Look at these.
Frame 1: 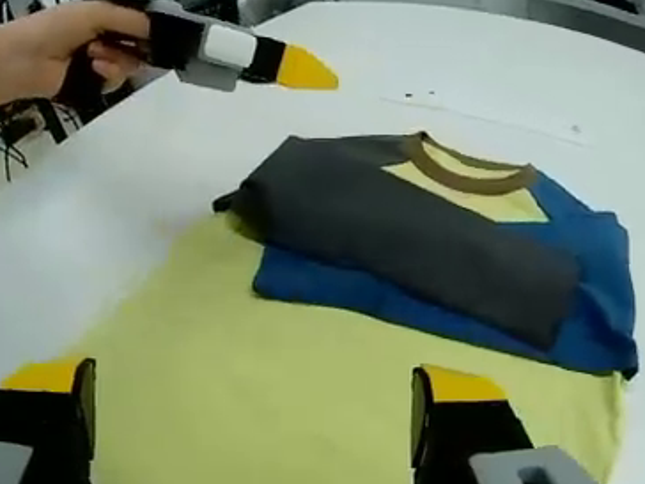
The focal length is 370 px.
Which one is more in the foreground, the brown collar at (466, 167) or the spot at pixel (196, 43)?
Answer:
spot at pixel (196, 43)
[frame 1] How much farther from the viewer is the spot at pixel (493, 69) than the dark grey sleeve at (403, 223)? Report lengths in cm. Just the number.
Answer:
21.9
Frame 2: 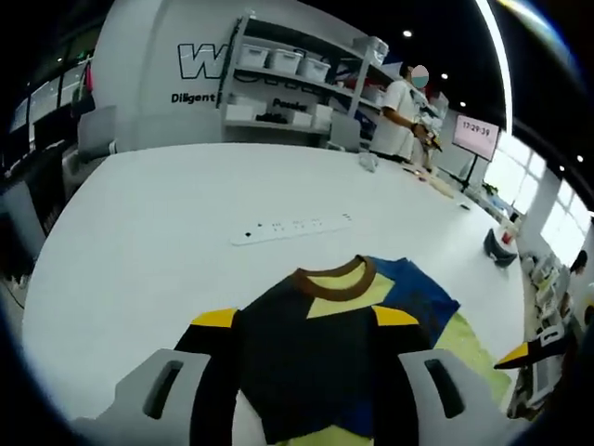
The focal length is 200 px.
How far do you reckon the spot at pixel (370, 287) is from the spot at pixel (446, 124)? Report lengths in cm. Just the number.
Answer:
575.1
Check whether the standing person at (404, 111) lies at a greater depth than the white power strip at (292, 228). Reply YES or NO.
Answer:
YES.
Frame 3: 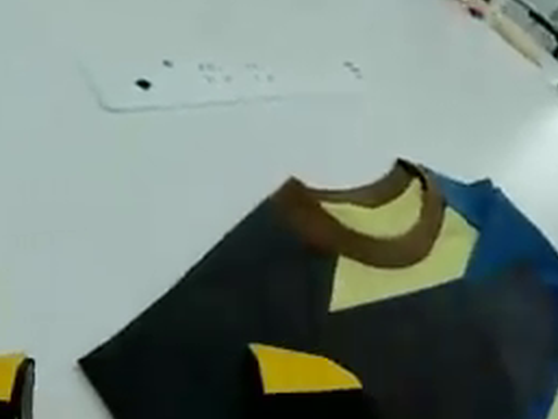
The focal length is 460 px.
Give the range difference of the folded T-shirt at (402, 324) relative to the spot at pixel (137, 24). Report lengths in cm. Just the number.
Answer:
-8.7
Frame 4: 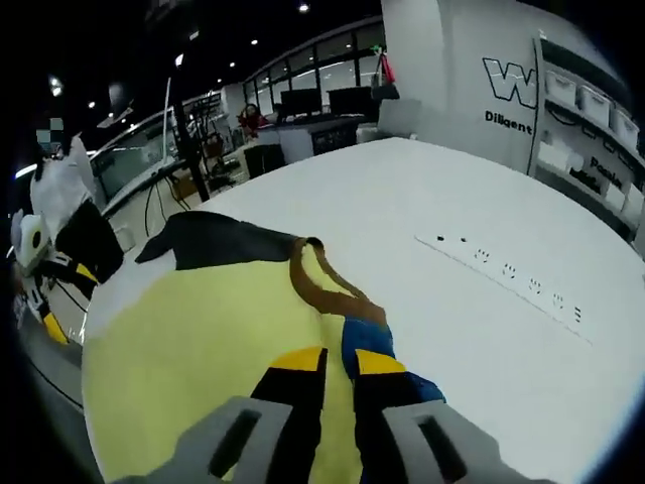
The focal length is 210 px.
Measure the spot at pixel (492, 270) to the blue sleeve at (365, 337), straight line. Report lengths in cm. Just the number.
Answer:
17.6
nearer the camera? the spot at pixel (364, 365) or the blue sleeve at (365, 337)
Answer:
spot at pixel (364, 365)
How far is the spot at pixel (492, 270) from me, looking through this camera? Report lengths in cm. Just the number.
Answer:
19.8
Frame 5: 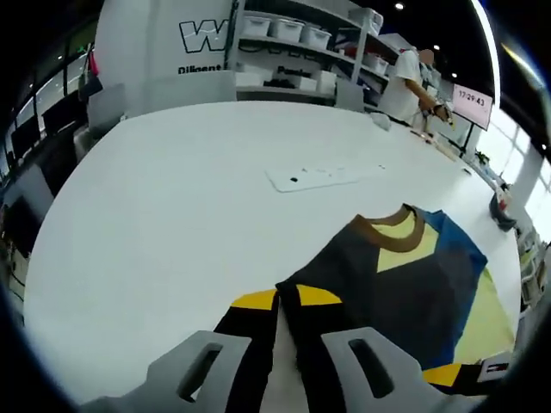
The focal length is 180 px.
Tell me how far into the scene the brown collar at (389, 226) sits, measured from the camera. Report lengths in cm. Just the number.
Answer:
20.5
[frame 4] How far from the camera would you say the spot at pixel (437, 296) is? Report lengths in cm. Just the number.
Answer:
18.7
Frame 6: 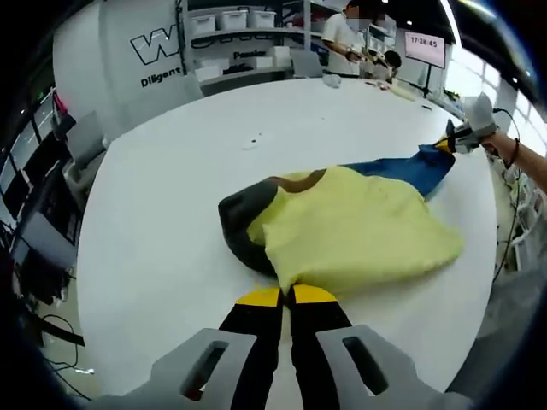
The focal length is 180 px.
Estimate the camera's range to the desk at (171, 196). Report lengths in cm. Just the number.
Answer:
28.0
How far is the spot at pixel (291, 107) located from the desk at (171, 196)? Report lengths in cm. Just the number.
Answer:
46.4
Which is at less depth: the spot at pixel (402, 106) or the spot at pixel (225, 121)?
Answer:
spot at pixel (225, 121)
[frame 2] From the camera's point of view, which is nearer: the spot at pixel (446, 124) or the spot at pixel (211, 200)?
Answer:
spot at pixel (211, 200)
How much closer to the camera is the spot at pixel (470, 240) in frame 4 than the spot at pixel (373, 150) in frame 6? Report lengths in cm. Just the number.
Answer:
11.6
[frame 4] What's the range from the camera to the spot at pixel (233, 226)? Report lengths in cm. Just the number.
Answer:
31.7
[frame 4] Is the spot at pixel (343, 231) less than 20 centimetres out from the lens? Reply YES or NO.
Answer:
NO.
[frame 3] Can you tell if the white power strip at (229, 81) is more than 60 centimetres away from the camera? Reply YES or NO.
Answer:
NO.
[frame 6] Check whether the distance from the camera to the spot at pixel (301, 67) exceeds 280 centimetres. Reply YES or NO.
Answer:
NO.
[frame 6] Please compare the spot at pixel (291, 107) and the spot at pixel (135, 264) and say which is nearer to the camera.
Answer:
spot at pixel (135, 264)
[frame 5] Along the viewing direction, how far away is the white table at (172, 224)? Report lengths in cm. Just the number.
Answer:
17.4
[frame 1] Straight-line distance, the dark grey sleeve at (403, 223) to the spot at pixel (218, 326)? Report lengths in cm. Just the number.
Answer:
15.6
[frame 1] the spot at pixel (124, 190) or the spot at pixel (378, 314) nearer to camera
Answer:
spot at pixel (378, 314)
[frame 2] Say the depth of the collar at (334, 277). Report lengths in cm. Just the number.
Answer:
27.8
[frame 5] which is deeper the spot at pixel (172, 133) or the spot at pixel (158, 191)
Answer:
spot at pixel (172, 133)
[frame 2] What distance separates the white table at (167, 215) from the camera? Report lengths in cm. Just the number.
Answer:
30.6
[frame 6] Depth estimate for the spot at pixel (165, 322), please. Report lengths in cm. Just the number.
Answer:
14.9
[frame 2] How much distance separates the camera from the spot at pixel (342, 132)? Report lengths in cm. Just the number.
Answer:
208.1
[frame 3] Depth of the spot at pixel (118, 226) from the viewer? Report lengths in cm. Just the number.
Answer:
19.0
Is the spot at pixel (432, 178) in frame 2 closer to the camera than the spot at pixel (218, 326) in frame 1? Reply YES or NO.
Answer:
NO.
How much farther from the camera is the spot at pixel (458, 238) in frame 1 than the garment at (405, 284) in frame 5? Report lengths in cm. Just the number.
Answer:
12.6
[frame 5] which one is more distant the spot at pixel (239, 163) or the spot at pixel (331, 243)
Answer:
spot at pixel (239, 163)
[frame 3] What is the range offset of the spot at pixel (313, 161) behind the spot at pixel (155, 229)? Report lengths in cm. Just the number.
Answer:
8.9
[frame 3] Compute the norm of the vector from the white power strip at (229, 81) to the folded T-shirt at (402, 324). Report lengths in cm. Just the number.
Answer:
19.4
